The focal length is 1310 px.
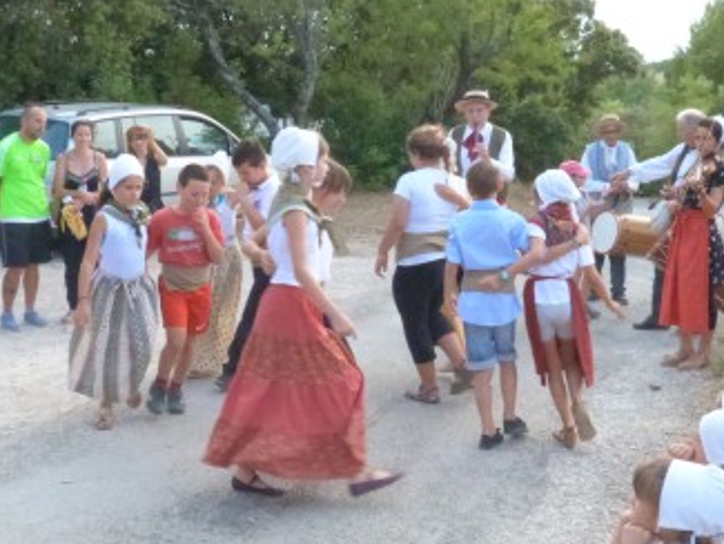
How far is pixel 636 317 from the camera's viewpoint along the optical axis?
11.8m

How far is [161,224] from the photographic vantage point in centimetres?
826

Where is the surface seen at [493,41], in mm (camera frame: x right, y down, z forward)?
(2497, -4387, 24954)

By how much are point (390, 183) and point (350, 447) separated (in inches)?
766

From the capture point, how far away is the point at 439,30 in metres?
24.5

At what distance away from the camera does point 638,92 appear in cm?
4326

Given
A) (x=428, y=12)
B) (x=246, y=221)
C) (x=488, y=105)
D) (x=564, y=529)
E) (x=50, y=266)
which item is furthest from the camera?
(x=428, y=12)

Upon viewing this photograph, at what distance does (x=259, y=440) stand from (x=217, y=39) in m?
19.1

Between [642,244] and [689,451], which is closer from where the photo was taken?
[689,451]

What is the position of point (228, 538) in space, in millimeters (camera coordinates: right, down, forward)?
(-614, 1222, 5975)

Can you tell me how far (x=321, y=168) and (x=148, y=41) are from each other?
18.1m

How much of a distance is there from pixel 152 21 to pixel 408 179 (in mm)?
11787

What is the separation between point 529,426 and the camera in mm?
8019

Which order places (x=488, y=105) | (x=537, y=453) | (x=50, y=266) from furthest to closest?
(x=50, y=266)
(x=488, y=105)
(x=537, y=453)

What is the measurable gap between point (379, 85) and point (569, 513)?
2028cm

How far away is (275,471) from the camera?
249 inches

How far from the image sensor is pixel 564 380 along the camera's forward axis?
7638 millimetres

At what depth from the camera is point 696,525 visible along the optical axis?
3.97 meters

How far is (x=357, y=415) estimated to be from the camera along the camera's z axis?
21.1 ft

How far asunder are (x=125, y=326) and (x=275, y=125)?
57.9ft

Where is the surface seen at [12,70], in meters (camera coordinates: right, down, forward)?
(-4.74, -2.73, 17.62)
